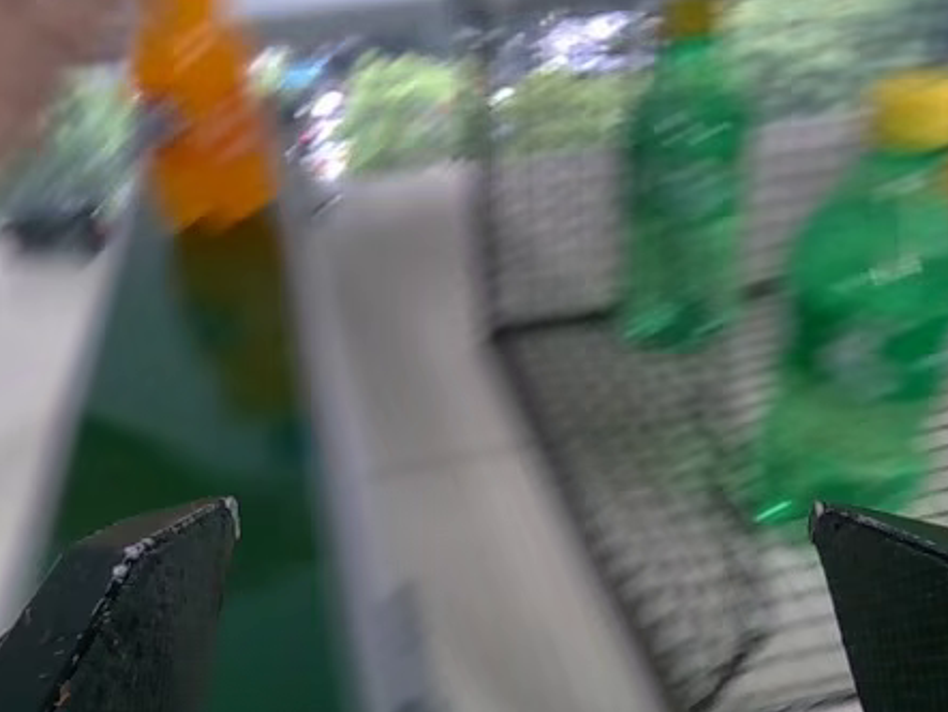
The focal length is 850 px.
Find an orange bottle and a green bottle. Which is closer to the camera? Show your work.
Orange bottle: at (226, 172), depth ≈ 43.9 cm
Green bottle: at (685, 176), depth ≈ 37.2 cm
Depths: 37.2 < 43.9
Closer to the camera: green bottle
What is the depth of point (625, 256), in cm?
41.4
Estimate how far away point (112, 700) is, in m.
0.068
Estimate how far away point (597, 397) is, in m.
0.402
